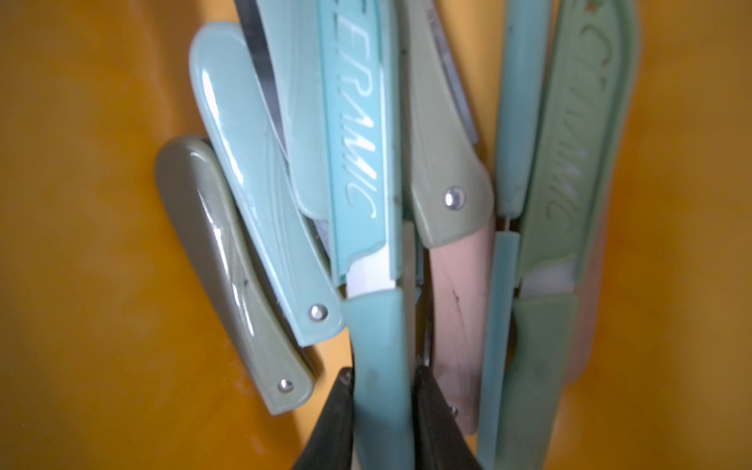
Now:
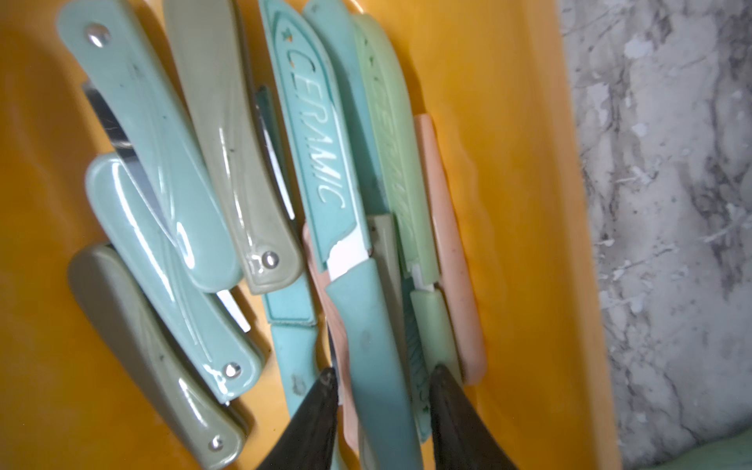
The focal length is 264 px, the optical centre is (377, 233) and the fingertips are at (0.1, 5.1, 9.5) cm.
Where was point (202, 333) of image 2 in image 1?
[293, 264]
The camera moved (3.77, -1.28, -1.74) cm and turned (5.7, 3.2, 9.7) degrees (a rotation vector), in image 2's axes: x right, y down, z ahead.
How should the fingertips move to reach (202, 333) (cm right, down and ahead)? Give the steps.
In image 1: (293, 264)
Lens distortion: small
Without the rotation = (293, 264) rotated by (-5.7, -3.2, -9.7) degrees = (284, 307)
Disparity in x = 284 - 202 = 82 px
Pixels from centre = 284 - 377 = -93 px
Depth = (focal length × move right - pixels from centre × move ahead) / disparity = (264 × 3.77 - (-93) × (-1.74)) / 82 = (995.28 - 161.82) / 82 = 833.46 / 82 = 10.2 cm
Right of the camera ≈ -6.8 cm
Down from the camera ≈ 3.6 cm
From the fingertips = (right, down, depth) - fingertips = (-6.8, 3.6, 10.2) - (0.1, 5.1, 9.5) = (-6.9, -1.5, 0.7) cm
Would the fingertips close on that exact spot? no
